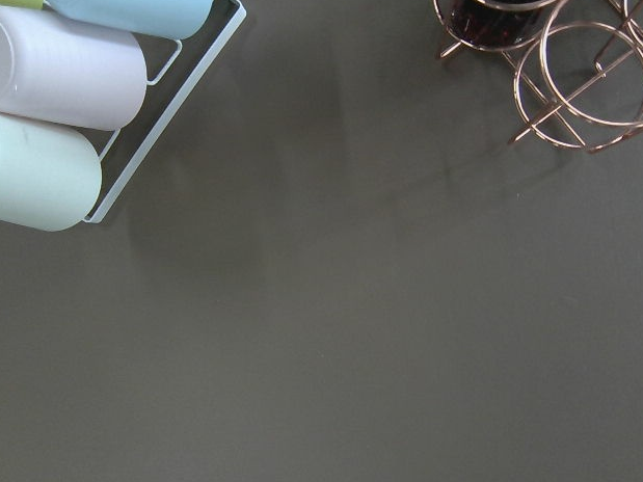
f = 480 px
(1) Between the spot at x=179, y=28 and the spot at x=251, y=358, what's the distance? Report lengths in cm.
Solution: 26.2
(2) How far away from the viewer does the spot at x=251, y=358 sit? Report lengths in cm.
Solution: 41.6
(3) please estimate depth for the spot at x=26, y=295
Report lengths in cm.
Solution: 43.5
